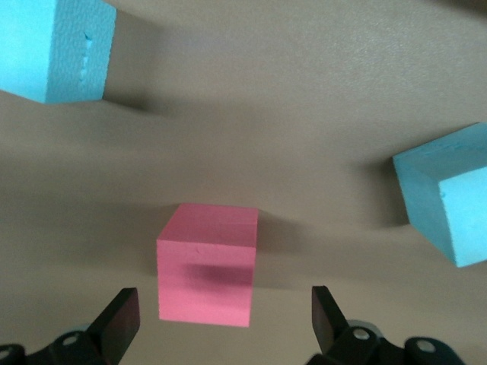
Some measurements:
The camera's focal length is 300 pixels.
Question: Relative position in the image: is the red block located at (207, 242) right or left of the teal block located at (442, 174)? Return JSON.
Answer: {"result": "left"}

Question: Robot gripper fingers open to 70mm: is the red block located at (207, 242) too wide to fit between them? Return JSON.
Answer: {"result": false}

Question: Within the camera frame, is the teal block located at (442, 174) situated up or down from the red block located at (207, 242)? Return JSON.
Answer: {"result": "up"}

